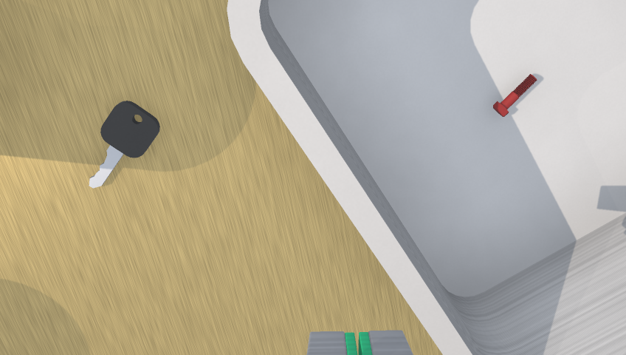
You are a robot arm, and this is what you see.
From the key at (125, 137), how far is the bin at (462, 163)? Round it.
Approximately 14 cm.
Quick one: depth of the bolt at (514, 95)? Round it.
Approximately 22 cm.
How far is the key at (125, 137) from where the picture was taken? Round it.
Approximately 22 cm.
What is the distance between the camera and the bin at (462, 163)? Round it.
Approximately 23 cm.
